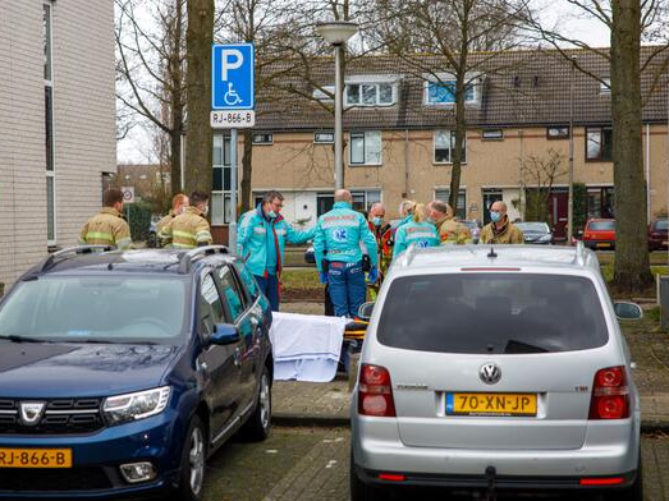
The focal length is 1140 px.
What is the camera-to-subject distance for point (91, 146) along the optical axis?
1820 centimetres

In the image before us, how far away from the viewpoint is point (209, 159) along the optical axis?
15.6 metres

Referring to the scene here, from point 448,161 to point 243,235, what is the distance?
42.2 m

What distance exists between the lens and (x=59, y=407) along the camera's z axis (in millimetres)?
6482

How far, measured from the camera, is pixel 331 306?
1500 centimetres

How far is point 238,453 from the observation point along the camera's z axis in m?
8.76

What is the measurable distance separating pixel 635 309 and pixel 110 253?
3879 millimetres

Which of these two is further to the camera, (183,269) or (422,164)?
(422,164)

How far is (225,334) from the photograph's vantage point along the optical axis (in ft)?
24.8

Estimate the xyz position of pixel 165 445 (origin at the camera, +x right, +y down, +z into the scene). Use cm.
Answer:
(-98, 113, 656)

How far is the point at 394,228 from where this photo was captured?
17.9m

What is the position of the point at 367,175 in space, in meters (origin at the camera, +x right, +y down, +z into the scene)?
(1.64, -3.70, 56.47)

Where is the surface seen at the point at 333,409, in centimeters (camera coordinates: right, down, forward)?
(-1, 143, 1021)

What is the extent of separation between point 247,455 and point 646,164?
4725 centimetres

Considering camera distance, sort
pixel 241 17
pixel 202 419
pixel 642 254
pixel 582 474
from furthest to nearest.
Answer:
pixel 241 17
pixel 642 254
pixel 202 419
pixel 582 474

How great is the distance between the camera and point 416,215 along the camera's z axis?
47.2 ft

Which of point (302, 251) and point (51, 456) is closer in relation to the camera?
point (51, 456)

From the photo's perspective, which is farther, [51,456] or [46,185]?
[46,185]

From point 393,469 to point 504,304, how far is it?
1105 mm

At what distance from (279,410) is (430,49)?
1012 inches

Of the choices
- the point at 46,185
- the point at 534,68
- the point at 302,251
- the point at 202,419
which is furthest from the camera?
the point at 534,68

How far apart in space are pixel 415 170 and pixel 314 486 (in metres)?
48.7

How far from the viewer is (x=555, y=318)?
632cm
